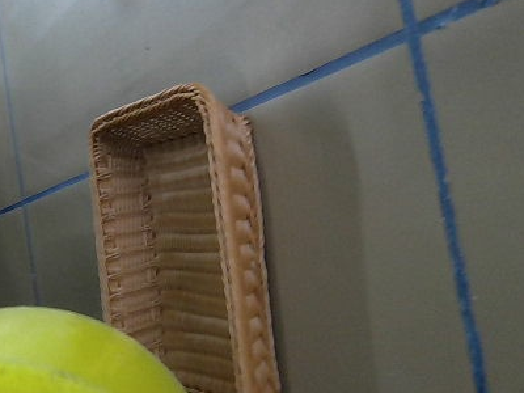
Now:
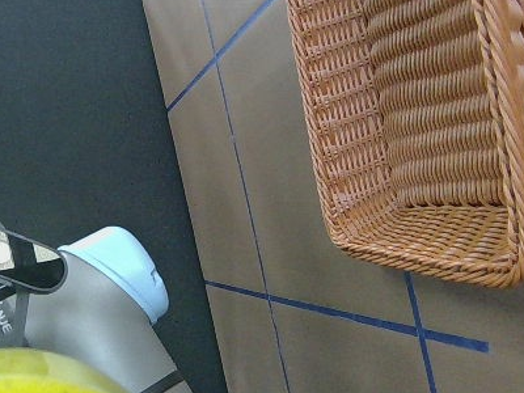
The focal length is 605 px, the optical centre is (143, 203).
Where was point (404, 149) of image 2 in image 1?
[176, 340]
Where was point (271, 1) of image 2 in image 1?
[79, 181]
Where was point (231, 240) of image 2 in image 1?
hidden
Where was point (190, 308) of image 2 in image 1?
out of view
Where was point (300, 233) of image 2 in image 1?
hidden
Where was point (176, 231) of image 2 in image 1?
out of view
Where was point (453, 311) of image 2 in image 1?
out of view
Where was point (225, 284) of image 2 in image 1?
out of view
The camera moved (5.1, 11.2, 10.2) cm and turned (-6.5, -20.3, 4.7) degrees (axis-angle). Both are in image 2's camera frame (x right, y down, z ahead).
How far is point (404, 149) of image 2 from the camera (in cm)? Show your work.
In image 1: (176, 340)
Lens distortion: small
With the camera's turn undone = (176, 340) rotated by (6.5, 20.3, -4.7) degrees = (412, 265)
Disparity in y = 265 - 149 = 116 px
Pixels from centre = 265 - 203 = 62 px
Depth = (focal length * move down - pixels from centre * move ahead) / disparity = (605 * 11.2 - 62 * 10.2) / 116 = (6776 - 632.4) / 116 = 6143.6 / 116 = 53.0 cm
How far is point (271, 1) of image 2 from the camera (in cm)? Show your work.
In image 1: (79, 181)
Lens distortion: small
With the camera's turn undone = (79, 181) rotated by (6.5, 20.3, -4.7) degrees = (293, 106)
Disparity in y = 106 - 1 = 105 px
Pixels from centre = 106 - 203 = -97 px
Depth = (focal length * move down - pixels from centre * move ahead) / disparity = (605 * 11.2 - (-97) * 10.2) / 105 = (6776 - (-989.4)) / 105 = 7765.4 / 105 = 74.0 cm
